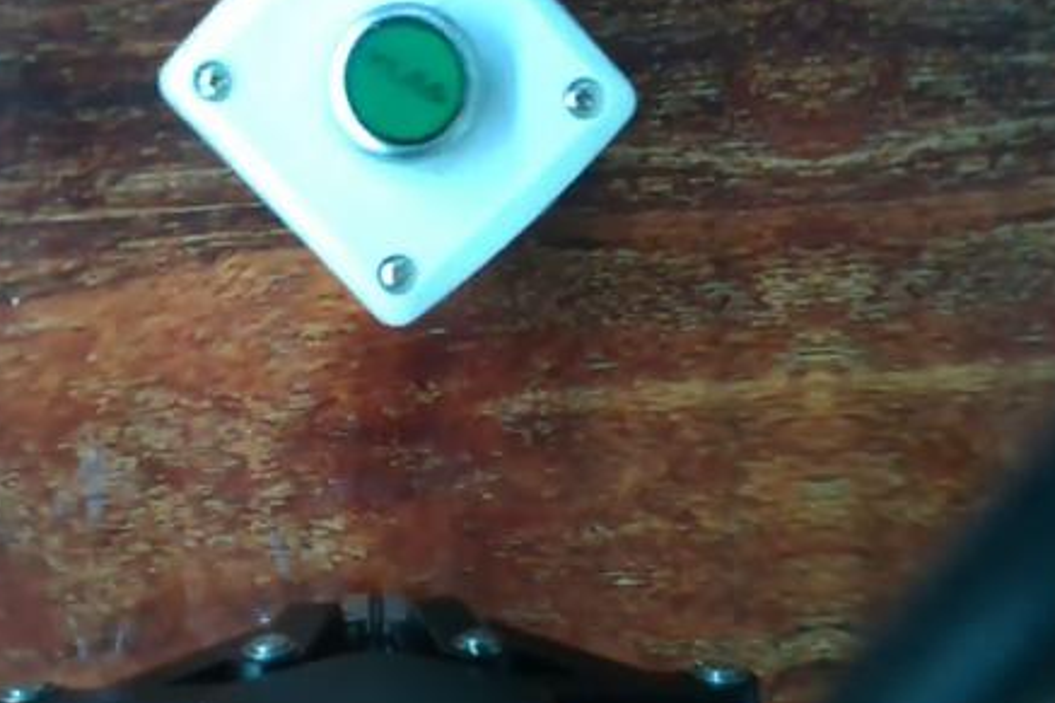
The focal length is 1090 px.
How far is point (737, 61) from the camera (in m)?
0.293
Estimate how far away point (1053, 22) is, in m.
0.296
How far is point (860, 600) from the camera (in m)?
0.309
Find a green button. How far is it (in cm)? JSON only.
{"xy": [404, 68], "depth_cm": 20.4}
